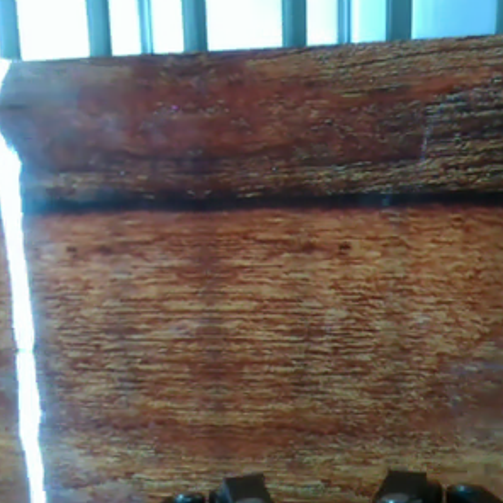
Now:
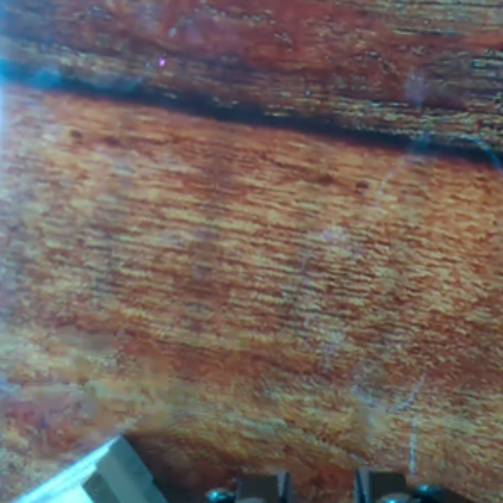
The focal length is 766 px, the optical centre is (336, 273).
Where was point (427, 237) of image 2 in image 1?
[417, 284]
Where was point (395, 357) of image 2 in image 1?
[412, 404]
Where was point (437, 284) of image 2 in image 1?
[437, 328]
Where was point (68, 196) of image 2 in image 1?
[77, 307]
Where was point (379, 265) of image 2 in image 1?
[378, 320]
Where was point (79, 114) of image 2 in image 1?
[70, 230]
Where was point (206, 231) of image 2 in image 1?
[209, 317]
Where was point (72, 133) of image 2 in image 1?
[68, 249]
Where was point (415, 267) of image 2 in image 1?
[412, 315]
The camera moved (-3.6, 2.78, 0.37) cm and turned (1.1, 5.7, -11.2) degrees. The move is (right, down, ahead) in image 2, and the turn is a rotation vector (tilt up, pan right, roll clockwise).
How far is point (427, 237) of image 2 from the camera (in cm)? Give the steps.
Match in image 1: (417, 284)
Lens distortion: small
Without the rotation = (417, 284) rotated by (-1.1, -5.7, 11.2) degrees = (336, 307)
Shift in x = 336 - 427 = -91 px
Pixels from centre = 336 - 336 = 0 px
Depth = (focal length × move right - pixels from centre × move ahead) / shift = (766 × (-3.6) - 0 × 0.37) / (-91) = (-2757.6 - 0) / (-91) = -2757.6 / (-91) = 30.3 cm
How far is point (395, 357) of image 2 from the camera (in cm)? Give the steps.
Match in image 1: (412, 404)
Lens distortion: small
Without the rotation = (412, 404) rotated by (-1.1, -5.7, 11.2) degrees = (308, 424)
Shift in x = 308 - 395 = -87 px
Pixels from centre = 308 - 336 = -28 px
Depth = (focal length × move right - pixels from centre × move ahead) / shift = (766 × (-3.6) - (-28) × 0.37) / (-87) = (-2757.6 - (-10.36)) / (-87) = -2747.24 / (-87) = 31.6 cm
